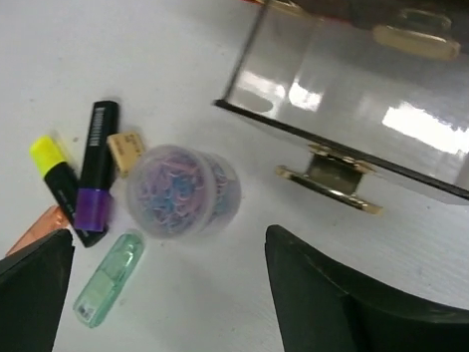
tcp to the purple-capped highlighter at (97, 175) along the approach axis, how far
(Unit: inches) Say it as you would aloud.
five inches
State whether the purple-capped highlighter at (97, 175) appears left or right of the gripper.
left
